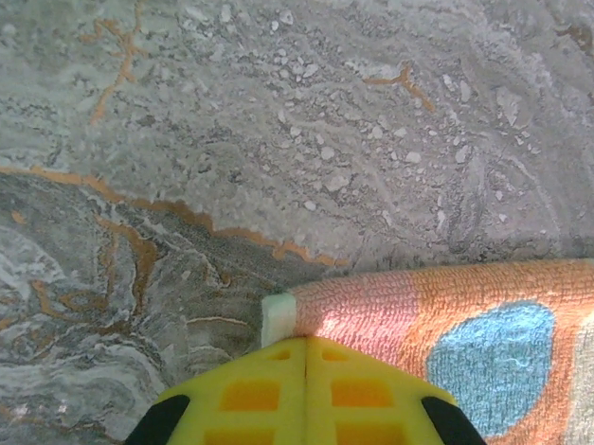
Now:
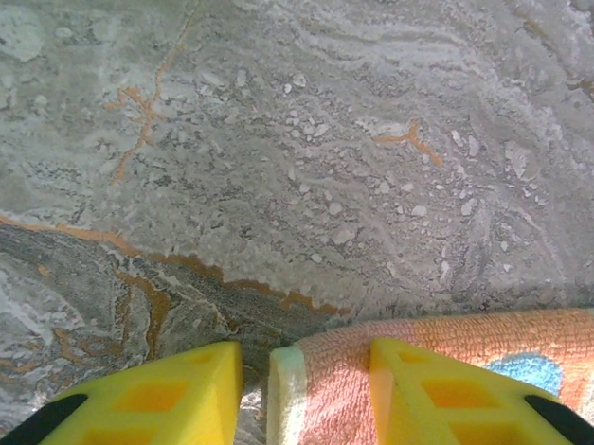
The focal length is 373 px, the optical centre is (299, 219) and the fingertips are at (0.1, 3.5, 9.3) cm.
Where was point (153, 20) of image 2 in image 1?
out of view
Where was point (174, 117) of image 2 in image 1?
[156, 53]
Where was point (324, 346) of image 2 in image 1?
[318, 294]
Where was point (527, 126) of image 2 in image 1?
[517, 72]
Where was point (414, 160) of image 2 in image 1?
[406, 104]
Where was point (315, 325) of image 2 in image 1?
[310, 277]
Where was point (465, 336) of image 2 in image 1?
[464, 285]
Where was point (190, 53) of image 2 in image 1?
out of view
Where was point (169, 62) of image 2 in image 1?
out of view
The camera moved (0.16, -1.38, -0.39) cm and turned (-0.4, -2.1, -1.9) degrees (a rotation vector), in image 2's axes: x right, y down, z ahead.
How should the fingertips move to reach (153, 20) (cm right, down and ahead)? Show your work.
Same point in image 1: out of view, so can't triangulate
Depth ≈ 7.8 cm
Right of the camera = (x - centre x) · depth / focal length = (153 - 299) · 7.8 / 373 = -3.1 cm
Down from the camera = (y - centre y) · depth / focal length = (20 - 219) · 7.8 / 373 = -4.2 cm
Offset = (right, down, depth) - fingertips = (-3.1, -4.2, 7.8) - (0.1, 3.5, 9.3) = (-3.2, -7.7, -1.5) cm
If I closed now, would that point be between the fingertips? no
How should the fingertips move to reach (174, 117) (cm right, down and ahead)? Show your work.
Same point in image 1: (156, 53)
Lens distortion: small
Without the rotation = (156, 53) rotated by (0.4, 2.1, 1.9) degrees = (177, 48)
Shift in y = 48 - 117 = -69 px
Pixels from centre = 48 - 219 = -171 px
Depth = (focal length · move down - pixels from centre · move ahead) / shift = (373 · (-1.38) - (-171) · (-0.39)) / (-69) = (-514.74 - 66.69) / (-69) = -581.43 / (-69) = 8.4 cm
Right of the camera = (x - centre x) · depth / focal length = (174 - 299) · 8.4 / 373 = -2.8 cm
Down from the camera = (y - centre y) · depth / focal length = (117 - 219) · 8.4 / 373 = -2.3 cm
Offset = (right, down, depth) - fingertips = (-2.8, -2.3, 8.4) - (0.1, 3.5, 9.3) = (-2.9, -5.8, -0.9) cm
If I closed now, would that point be between the fingertips? no
